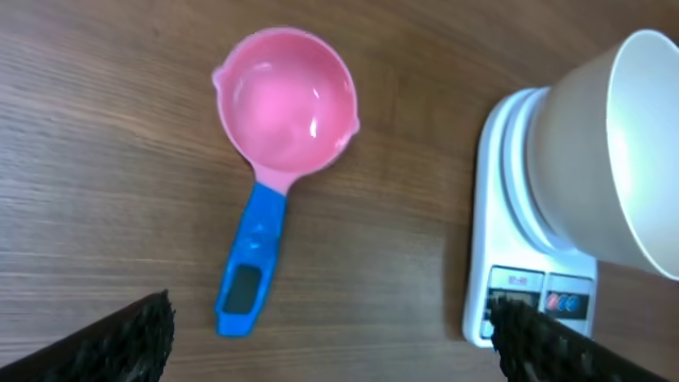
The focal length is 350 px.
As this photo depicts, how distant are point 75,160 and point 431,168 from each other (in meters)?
0.22

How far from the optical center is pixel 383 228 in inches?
9.42

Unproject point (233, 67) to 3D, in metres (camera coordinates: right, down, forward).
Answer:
(-0.051, -0.060, 0.165)

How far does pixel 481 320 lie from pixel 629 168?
0.656 ft

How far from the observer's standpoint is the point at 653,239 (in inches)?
10.55

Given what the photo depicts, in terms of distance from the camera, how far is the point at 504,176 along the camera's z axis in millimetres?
264

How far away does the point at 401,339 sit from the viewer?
0.783 feet

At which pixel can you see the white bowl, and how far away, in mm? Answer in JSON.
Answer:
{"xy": [626, 150], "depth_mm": 303}

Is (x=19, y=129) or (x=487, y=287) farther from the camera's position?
(x=487, y=287)

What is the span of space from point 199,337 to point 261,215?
7.3 centimetres

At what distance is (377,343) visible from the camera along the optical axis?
0.23m

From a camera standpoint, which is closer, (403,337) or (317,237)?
(317,237)

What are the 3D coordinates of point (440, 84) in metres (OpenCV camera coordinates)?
(0.081, -0.087, 0.278)

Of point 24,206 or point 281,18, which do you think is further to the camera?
point 281,18

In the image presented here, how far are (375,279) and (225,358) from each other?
10.3cm

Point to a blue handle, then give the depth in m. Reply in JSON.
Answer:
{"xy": [253, 260], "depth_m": 0.177}

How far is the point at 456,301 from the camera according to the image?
0.27m

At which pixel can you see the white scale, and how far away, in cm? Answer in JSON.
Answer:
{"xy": [519, 287], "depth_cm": 26.9}

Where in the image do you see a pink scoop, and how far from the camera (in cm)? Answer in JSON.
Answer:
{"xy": [284, 101], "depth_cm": 20.4}

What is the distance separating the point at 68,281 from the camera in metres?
0.16

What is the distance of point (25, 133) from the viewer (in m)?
0.15
